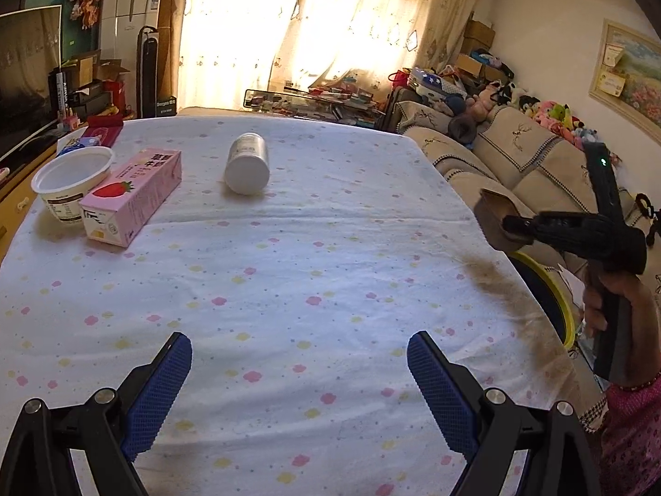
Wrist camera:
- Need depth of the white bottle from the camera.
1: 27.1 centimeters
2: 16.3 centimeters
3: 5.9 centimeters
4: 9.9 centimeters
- 1
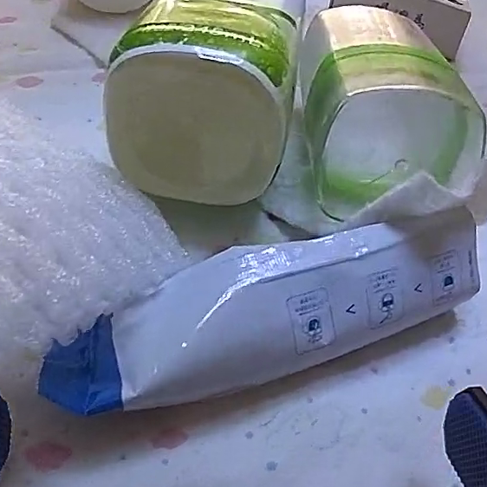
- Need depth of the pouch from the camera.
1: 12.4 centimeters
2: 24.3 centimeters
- 1
